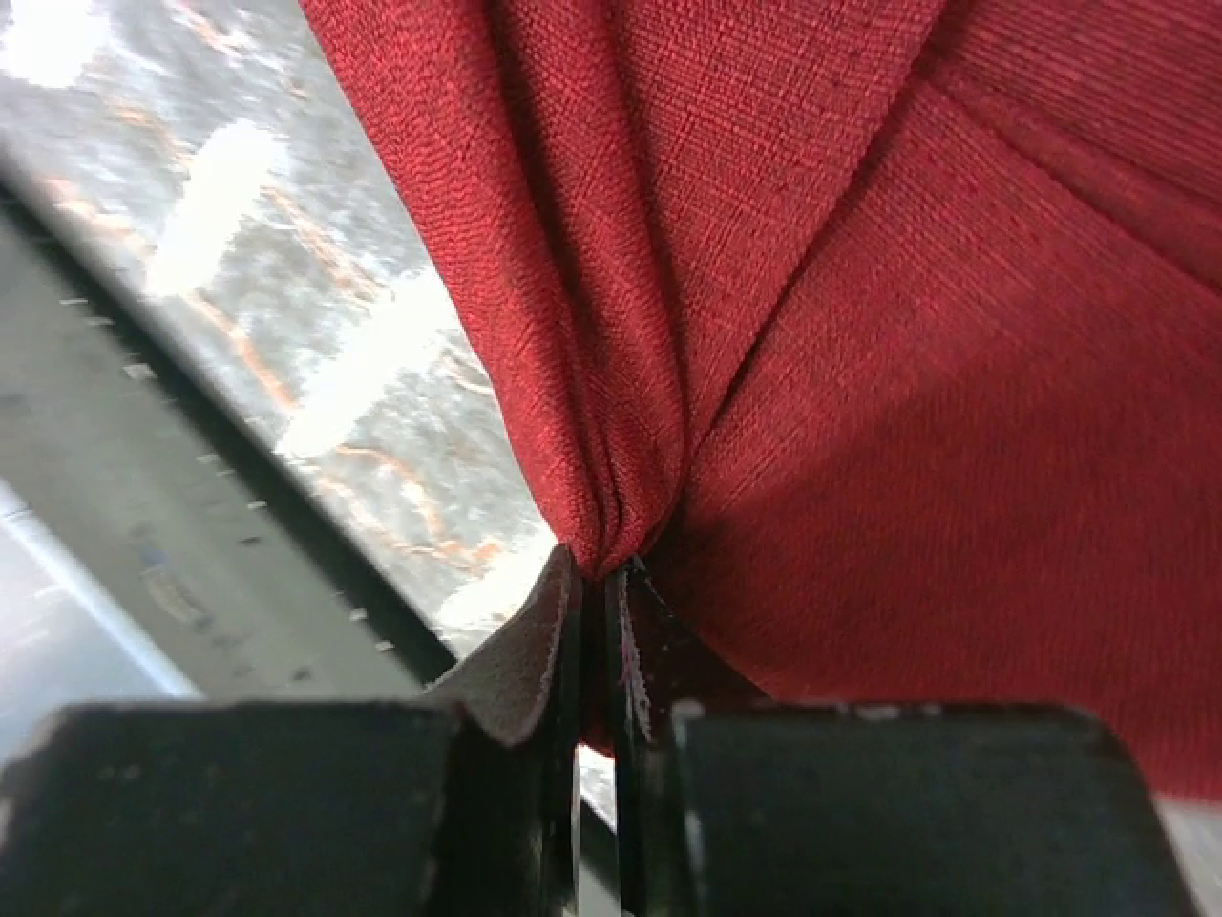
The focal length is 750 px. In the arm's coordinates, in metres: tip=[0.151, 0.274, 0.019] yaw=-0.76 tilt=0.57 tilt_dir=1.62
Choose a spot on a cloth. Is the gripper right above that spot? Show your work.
Cloth: at (833, 287)
Where the gripper would land: (607, 552)
Gap right in the image ≈ 0.039 m
Gap up in the image ≈ 0.059 m
Image right, in the arm's axes = (cos(yaw), sin(yaw)) = (cos(-0.76), sin(-0.76)) = (0.725, -0.689)
Image up, in the arm's axes = (-sin(yaw), cos(yaw)) = (0.689, 0.725)
Move = gap right × image right + gap up × image up = 0.039 × (0.725, -0.689) + 0.059 × (0.689, 0.725) = (0.069, 0.016) m
New position = tip + move = (0.151, 0.274) + (0.069, 0.016) = (0.220, 0.290) m
Length of the move = √(0.069² + 0.016²) = 0.071 m
Lined up (within 0.02 m)? 0.071 ≥ 0.02, so no
